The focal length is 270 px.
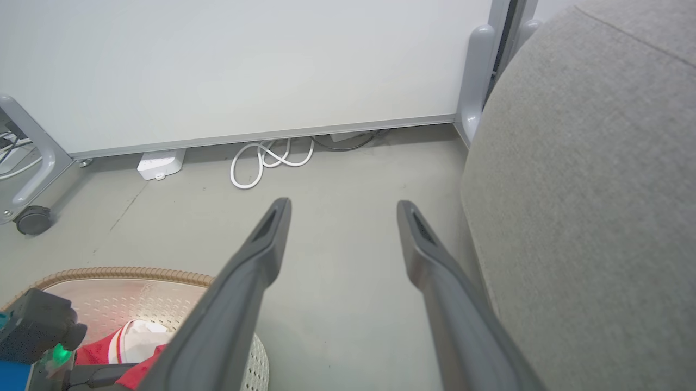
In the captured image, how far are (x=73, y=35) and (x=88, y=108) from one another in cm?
15.7

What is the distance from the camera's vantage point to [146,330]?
338 millimetres

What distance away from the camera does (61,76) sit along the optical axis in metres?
0.480

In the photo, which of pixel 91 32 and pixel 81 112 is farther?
pixel 81 112

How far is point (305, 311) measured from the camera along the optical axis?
38.3 cm

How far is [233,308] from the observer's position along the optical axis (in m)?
0.064

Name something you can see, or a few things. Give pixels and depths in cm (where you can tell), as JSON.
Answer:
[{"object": "power strip", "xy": [160, 163], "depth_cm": 62.6}, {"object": "white cable coil", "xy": [266, 159]}, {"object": "caster wheel", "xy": [33, 220]}]

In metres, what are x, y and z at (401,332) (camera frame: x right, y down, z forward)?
(0.074, 0.185, 0.351)

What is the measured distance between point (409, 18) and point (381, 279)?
0.411 metres

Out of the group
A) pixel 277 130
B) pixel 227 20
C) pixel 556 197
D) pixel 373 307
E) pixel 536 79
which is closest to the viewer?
pixel 556 197

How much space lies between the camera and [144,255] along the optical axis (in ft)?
1.582

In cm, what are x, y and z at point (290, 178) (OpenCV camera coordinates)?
(-12.0, -3.3, 58.4)

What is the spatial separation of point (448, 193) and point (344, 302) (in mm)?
282

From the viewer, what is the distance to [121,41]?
0.437 meters

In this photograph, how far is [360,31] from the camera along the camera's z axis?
0.430m

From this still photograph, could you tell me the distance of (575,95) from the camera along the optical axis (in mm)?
153

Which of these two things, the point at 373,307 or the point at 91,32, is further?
the point at 91,32

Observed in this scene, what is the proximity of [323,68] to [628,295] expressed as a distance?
0.480 m
